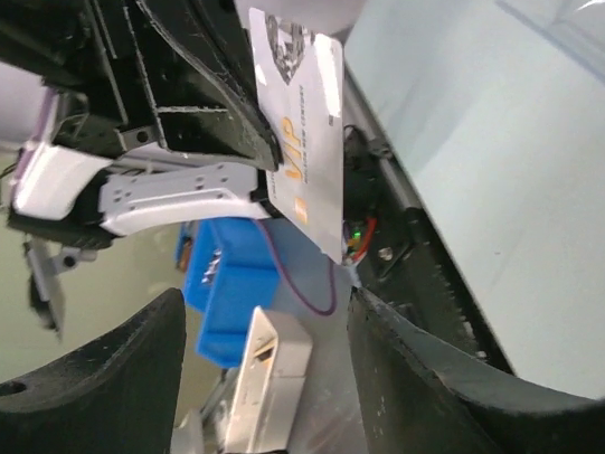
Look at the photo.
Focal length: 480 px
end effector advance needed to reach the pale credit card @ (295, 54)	65 mm.
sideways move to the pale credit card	Right: 9 mm.
